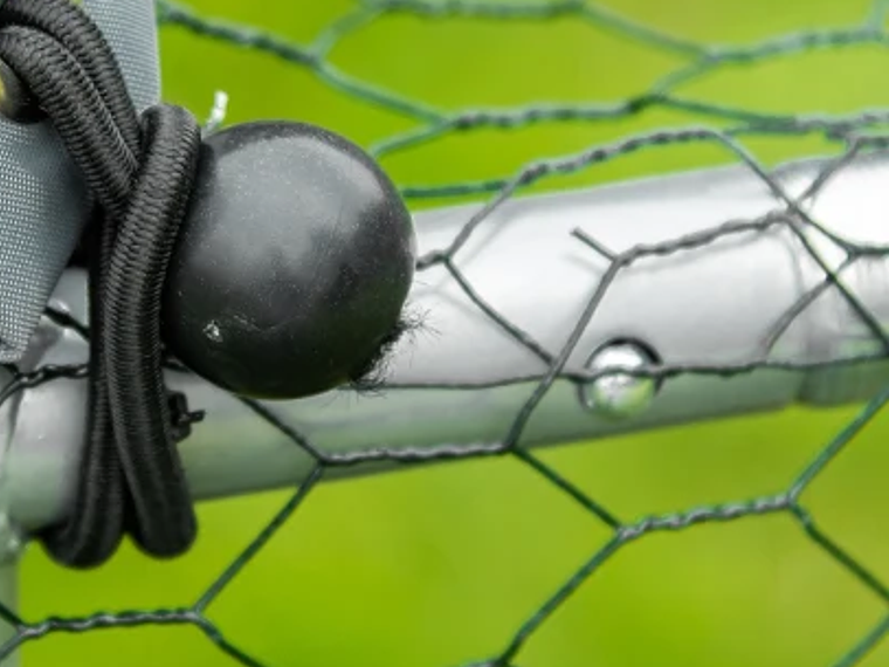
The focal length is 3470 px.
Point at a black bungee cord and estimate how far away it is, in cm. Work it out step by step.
Pixel: (198, 267)
Edges: (82, 9), (193, 541)
Apparent size = sqrt((193 - 82)**2 + (541 - 9)**2) = 543 px
True size ~ 5.4 cm
Distance from the camera = focal length * true size / apparent size = 3470 * 5.4 / 543 = 34.5 cm
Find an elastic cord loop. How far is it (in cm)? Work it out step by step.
Pixel: (116, 273)
Edges: (78, 9), (147, 551)
Apparent size = sqrt((147 - 78)**2 + (551 - 9)**2) = 546 px
True size ~ 5.5 cm
Distance from the camera = focal length * true size / apparent size = 3470 * 5.5 / 546 = 35.0 cm
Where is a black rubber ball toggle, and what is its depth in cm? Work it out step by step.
Pixel: (288, 262)
Edges: (270, 396), (309, 125)
Apparent size = sqrt((309 - 270)**2 + (396 - 125)**2) = 274 px
True size ~ 2.7 cm
Distance from the camera = focal length * true size / apparent size = 3470 * 2.7 / 274 = 34.2 cm
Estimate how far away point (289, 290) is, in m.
0.34
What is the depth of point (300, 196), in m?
0.35
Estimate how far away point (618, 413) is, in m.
0.38
